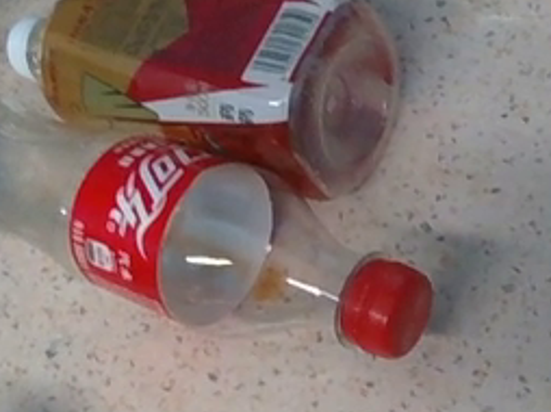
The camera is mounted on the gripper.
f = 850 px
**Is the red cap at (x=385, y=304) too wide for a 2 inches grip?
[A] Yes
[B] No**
B

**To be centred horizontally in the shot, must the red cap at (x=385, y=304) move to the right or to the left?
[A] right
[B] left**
B

